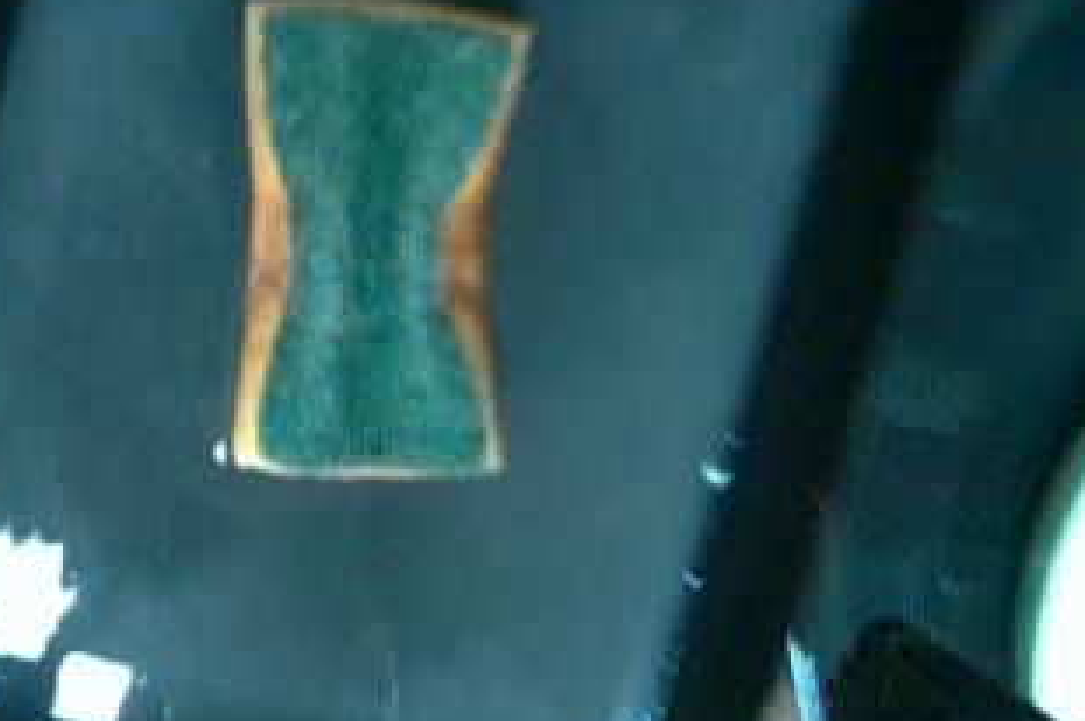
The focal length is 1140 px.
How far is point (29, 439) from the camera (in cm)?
24.1
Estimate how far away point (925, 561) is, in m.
0.265
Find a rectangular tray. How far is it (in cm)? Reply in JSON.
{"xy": [680, 33], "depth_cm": 24.6}
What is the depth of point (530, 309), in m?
0.250
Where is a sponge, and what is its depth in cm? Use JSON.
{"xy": [383, 239], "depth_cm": 22.0}
